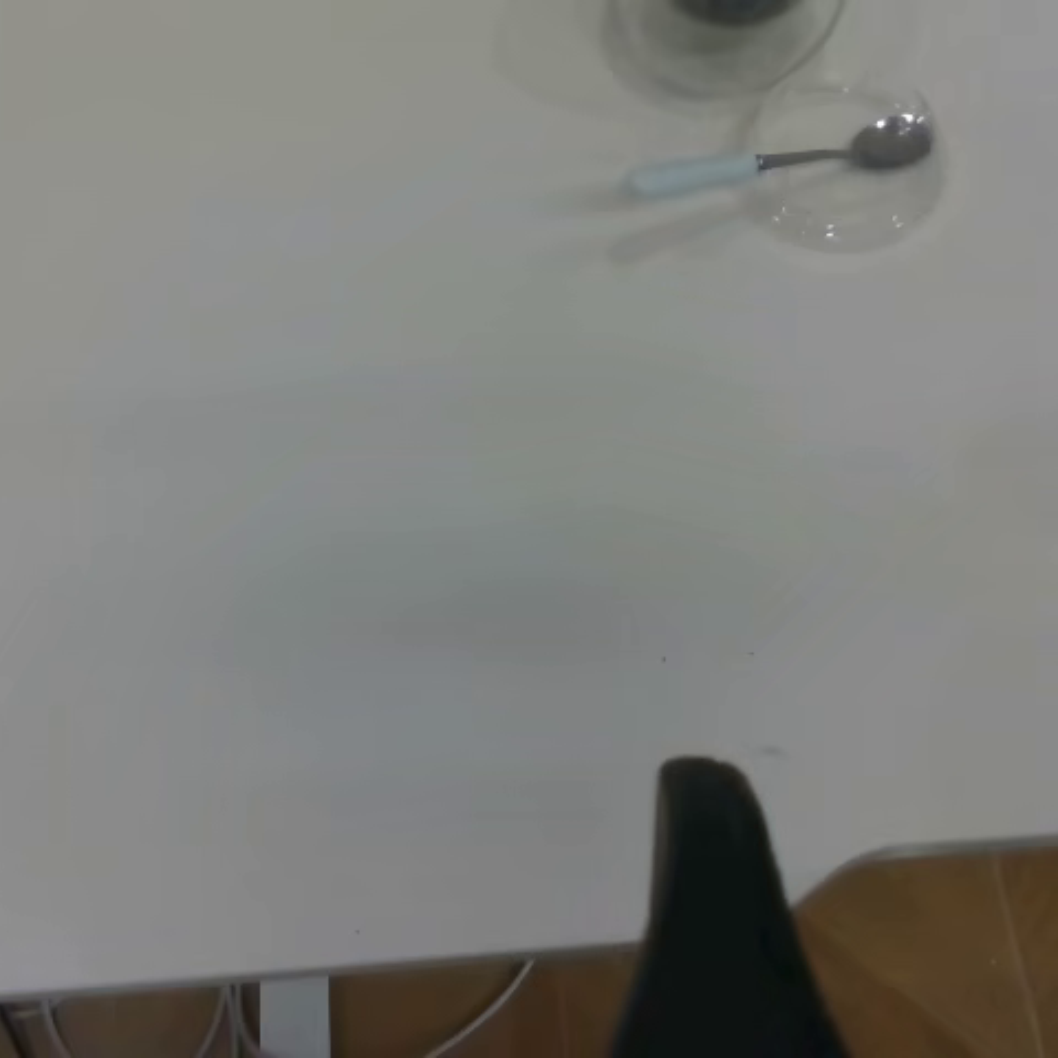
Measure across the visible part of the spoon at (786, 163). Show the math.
Actual span ≈ 12.9 cm
Edges: (635, 194), (931, 134)
Span in the image = √((931 - 635)² + (194 - 134)²) = 302 px
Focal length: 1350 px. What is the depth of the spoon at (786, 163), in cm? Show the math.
Depth = focal length · actual span / span in the image = 1350 · 12.9 / 302 = 57.7 cm
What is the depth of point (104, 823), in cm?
47.7
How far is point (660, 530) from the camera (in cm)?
51.3
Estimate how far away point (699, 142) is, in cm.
59.0
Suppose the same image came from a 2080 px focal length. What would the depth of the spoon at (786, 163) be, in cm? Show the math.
Depth = focal length · actual span / span in the image = 2080 · 12.9 / 302 = 88.8 cm
